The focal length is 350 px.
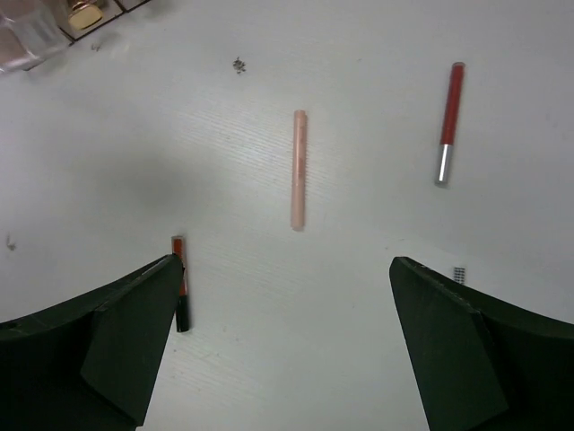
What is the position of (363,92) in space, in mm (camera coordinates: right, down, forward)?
(88, -135, 389)

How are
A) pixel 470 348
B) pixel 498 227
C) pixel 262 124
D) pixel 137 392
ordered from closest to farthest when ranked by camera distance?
pixel 470 348 → pixel 137 392 → pixel 498 227 → pixel 262 124

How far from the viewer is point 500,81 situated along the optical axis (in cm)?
36.8

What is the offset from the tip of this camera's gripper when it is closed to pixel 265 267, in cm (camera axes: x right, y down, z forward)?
(-2.0, 3.6, 22.9)

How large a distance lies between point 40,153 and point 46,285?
0.166 m

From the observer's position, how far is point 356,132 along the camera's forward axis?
384mm

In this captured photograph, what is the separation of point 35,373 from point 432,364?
102mm

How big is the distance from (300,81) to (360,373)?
320mm

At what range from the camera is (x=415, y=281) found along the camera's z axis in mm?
120

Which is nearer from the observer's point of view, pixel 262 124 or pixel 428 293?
pixel 428 293

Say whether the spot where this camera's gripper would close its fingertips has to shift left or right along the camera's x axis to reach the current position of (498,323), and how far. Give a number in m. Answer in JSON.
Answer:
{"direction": "right", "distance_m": 0.046}

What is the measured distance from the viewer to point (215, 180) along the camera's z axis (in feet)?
1.315

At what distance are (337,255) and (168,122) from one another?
0.252m

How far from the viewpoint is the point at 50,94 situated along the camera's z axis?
452 mm

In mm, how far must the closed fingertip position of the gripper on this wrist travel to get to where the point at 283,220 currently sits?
234

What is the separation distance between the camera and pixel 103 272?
15.96 inches

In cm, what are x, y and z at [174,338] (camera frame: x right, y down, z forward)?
(-11.9, 13.6, 38.2)

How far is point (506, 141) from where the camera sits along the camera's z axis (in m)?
0.359

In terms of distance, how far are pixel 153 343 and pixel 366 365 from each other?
281 millimetres

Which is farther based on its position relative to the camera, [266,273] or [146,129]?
[146,129]

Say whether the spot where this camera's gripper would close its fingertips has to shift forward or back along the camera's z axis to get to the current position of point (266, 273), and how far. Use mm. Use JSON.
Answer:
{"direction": "forward", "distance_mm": 228}

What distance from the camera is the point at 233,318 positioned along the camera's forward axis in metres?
0.376

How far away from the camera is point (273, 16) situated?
420 mm

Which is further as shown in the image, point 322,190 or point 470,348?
point 322,190

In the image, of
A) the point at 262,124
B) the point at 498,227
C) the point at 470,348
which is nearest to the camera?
the point at 470,348

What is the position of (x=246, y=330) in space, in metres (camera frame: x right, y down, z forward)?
(-0.040, 0.123, 0.372)

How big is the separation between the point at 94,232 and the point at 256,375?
248mm
